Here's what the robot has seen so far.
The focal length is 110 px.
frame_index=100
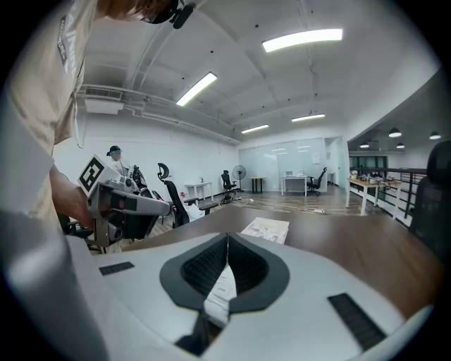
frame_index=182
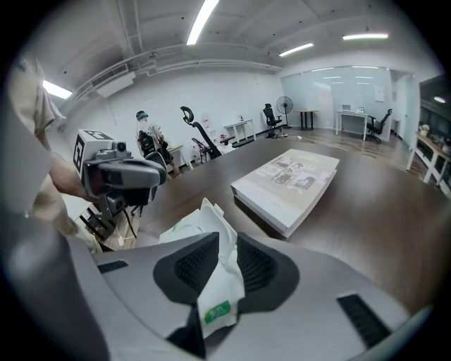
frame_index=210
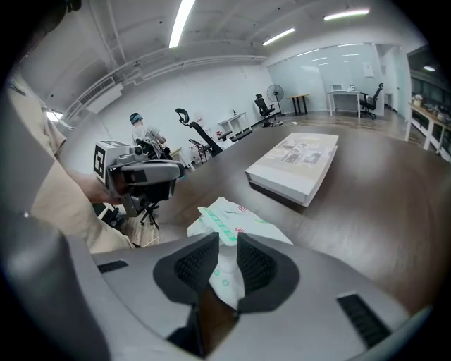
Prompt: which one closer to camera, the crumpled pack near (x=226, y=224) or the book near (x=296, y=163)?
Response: crumpled pack

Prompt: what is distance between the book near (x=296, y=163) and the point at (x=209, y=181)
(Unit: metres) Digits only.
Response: 0.3

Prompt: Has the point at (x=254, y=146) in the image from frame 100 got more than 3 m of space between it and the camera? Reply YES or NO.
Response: YES

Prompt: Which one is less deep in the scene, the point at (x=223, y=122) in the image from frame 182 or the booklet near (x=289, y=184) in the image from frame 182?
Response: booklet near (x=289, y=184) in the image from frame 182

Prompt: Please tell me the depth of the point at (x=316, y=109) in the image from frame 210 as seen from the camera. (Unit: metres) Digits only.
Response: 2.9

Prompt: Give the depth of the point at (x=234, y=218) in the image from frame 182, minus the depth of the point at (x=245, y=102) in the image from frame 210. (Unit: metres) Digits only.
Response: -3.3

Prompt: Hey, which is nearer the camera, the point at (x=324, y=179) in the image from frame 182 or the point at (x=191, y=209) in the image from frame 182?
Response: point at (x=324, y=179) in the image from frame 182

